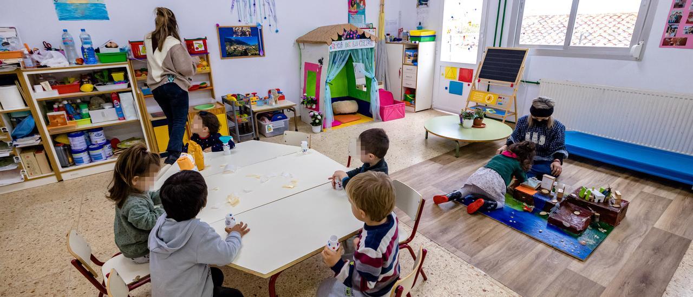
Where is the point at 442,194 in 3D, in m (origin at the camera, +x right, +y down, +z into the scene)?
(1.03, 0.49, 3.58)

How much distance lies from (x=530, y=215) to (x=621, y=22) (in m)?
3.19

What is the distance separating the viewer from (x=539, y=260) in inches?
102

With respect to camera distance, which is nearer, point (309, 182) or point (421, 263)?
point (421, 263)

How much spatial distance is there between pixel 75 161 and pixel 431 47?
587cm

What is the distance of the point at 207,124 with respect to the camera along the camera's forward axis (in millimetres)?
3170

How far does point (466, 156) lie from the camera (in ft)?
15.0

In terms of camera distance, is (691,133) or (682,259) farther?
(691,133)

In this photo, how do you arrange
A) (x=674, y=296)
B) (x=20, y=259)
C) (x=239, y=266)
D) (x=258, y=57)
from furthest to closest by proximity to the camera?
(x=258, y=57) → (x=20, y=259) → (x=674, y=296) → (x=239, y=266)

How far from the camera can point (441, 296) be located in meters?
2.29

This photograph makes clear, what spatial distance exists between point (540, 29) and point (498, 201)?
3351mm

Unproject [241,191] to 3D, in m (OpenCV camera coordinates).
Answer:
(-0.73, 0.30, 2.32)

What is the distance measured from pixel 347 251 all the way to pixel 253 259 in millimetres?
739

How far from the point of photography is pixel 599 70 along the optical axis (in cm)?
456

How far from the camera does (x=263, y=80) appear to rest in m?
5.62

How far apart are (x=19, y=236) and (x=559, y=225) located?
480cm

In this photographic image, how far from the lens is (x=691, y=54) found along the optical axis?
12.5 ft

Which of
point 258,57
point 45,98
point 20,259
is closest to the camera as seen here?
point 20,259

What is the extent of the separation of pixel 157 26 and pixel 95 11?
1031 millimetres

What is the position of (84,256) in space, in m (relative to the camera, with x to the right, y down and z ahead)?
(-1.42, 0.58, 1.80)

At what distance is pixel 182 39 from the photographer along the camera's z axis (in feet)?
15.5

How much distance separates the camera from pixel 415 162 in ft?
14.4

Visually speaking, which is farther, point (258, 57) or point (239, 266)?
point (258, 57)
